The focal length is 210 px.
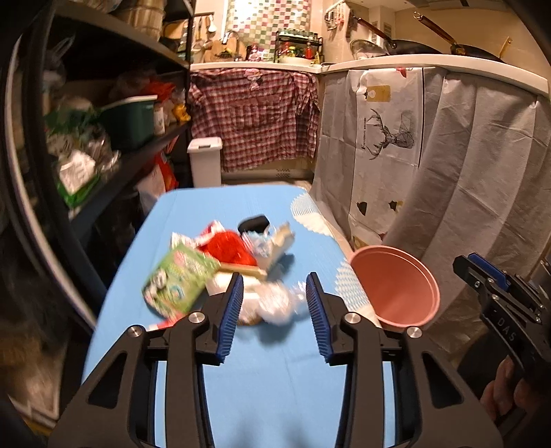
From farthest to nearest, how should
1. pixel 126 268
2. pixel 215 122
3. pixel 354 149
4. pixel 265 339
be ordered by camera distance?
pixel 215 122 → pixel 354 149 → pixel 126 268 → pixel 265 339

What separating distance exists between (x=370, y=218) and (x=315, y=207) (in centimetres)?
31.3

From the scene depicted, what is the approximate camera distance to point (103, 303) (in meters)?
0.27

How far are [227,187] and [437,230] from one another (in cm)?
64.9

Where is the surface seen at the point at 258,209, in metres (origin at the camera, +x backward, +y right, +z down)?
(-0.566, -0.046, -0.039)

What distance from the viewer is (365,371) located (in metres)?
0.05

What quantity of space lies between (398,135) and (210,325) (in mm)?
707

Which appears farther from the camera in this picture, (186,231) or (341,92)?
(341,92)

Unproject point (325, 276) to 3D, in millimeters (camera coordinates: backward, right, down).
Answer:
(-377, 91, 96)

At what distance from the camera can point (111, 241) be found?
19.70 inches

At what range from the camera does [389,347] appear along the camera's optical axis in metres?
0.06

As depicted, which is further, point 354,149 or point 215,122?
point 215,122

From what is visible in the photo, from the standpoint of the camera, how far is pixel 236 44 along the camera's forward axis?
119.5 centimetres

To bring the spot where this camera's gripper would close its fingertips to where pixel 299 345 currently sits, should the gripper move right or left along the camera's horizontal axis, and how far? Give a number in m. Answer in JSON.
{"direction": "right", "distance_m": 0.033}

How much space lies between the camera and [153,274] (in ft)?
1.01

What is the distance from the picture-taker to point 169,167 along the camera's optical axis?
96.8 cm

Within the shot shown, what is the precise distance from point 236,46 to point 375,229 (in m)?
1.64

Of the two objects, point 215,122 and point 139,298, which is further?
point 215,122

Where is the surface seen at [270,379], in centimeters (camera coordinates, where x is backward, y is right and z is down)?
(-21.9, -0.7, 19.9)

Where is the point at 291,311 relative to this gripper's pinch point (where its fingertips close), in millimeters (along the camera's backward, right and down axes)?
(-138, 21, 82)

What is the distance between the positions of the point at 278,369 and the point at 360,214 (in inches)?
28.57

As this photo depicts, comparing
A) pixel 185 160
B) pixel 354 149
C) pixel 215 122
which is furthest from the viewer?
pixel 185 160

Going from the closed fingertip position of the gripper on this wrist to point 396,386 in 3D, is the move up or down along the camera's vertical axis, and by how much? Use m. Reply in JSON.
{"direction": "down", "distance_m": 0.026}

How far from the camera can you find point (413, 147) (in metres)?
0.52

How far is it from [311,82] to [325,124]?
31.3 cm

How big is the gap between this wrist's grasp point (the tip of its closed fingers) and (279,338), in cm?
19.2

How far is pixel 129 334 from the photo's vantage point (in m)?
0.06
